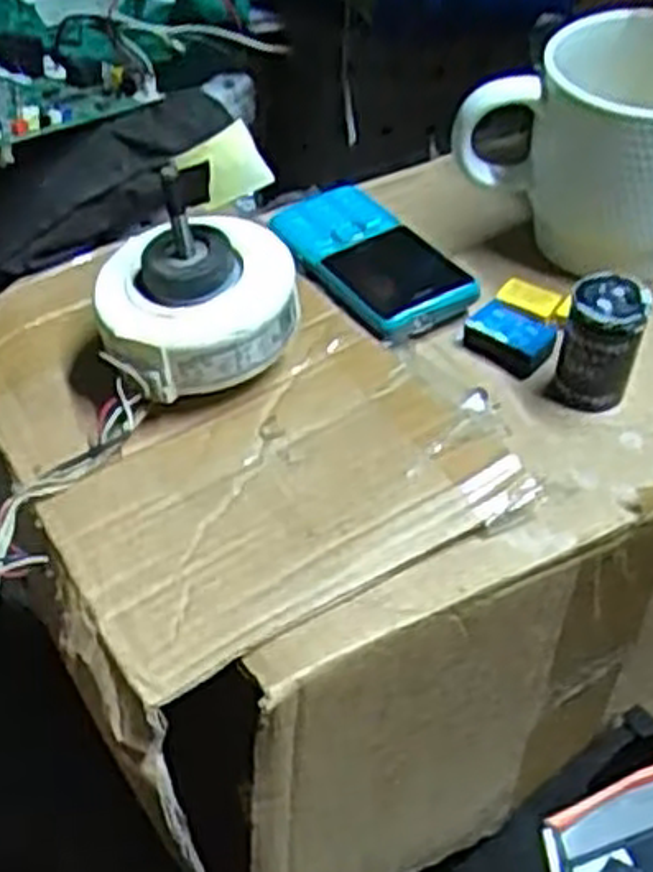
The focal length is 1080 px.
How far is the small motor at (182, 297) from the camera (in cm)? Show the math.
Edge pixels: (263, 224), (146, 400)
Real span: about 9.3 cm
Span in the image = sqrt((263 - 146)^2 + (400 - 224)^2) = 211 px
Depth = focal length * real span / span in the image = 1080 * 9.3 / 211 = 47.6 cm
